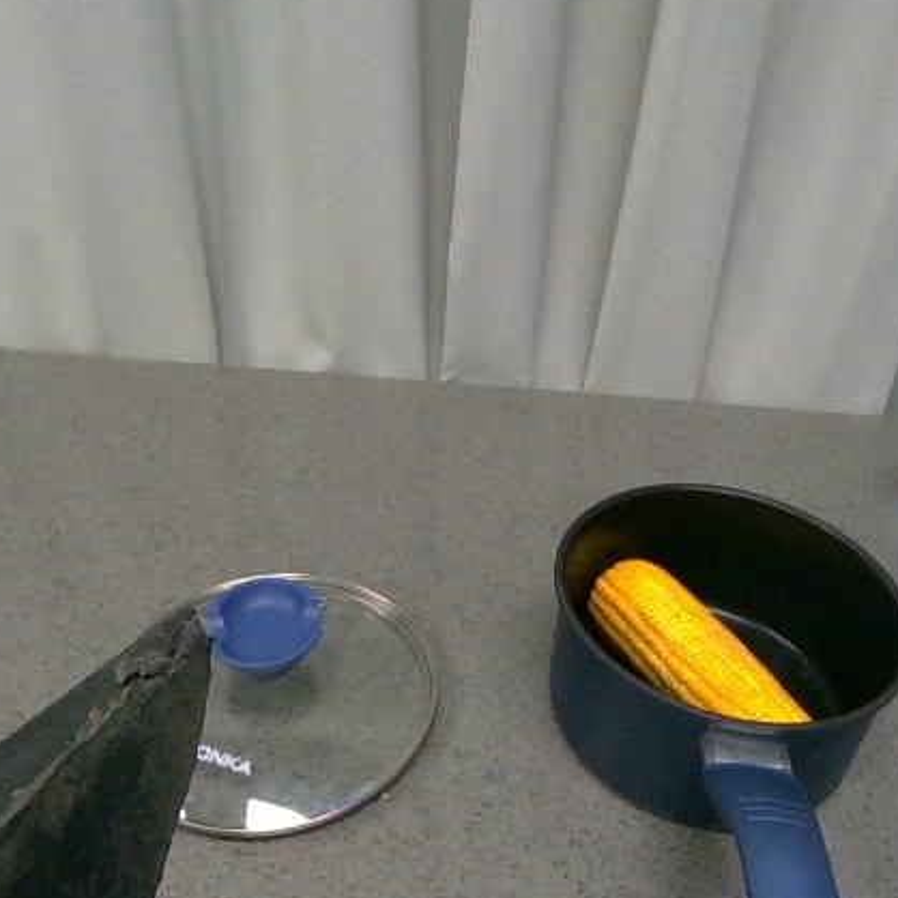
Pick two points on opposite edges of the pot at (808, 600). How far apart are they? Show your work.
Actual size ≈ 13.5 cm
Edges: (552, 698), (854, 754)
Size in pixels = √((854 - 552)² + (754 - 698)²) = 307 px
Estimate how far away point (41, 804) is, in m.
0.068
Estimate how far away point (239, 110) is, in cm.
63.7
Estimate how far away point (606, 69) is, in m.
0.610
